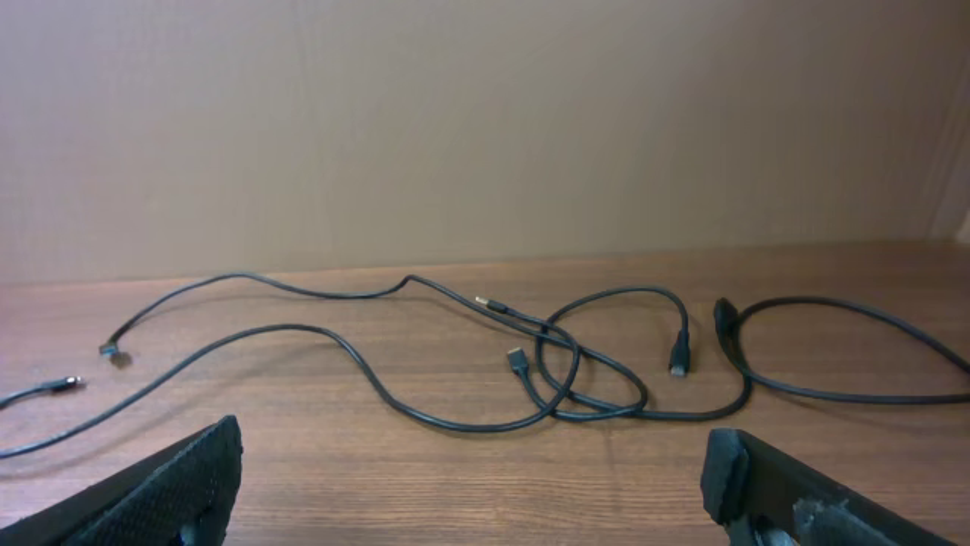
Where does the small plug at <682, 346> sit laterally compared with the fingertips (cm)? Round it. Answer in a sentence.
The lateral move that lines the hand up with the small plug at <682, 346> is 17 cm to the right.
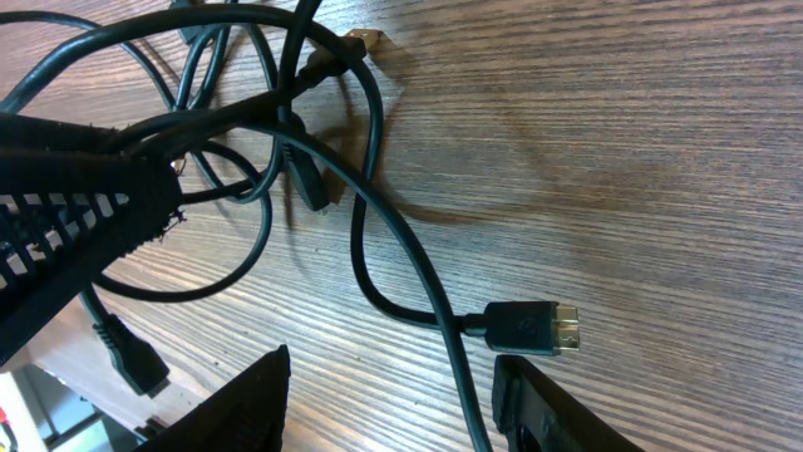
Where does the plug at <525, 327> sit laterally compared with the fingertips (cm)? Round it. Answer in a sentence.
The lateral move that lines the hand up with the plug at <525, 327> is 4 cm to the right.
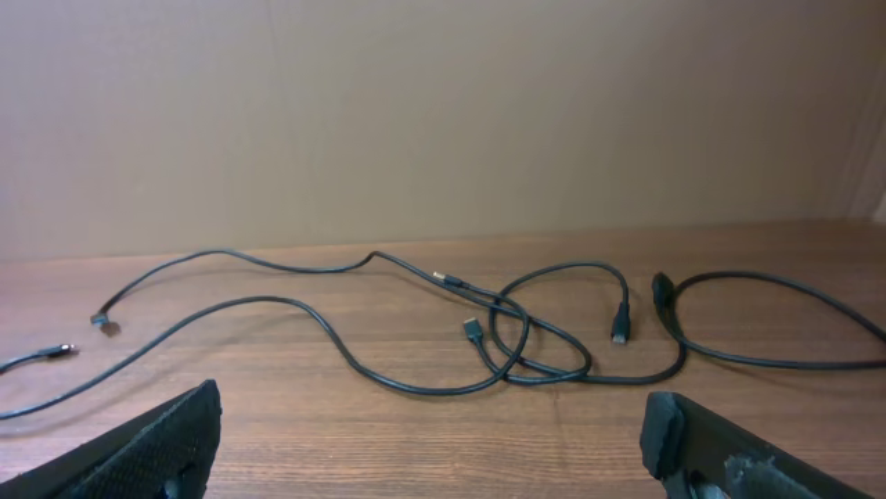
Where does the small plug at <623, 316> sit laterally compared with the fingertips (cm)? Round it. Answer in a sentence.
The lateral move that lines the hand up with the small plug at <623, 316> is 17 cm to the right.
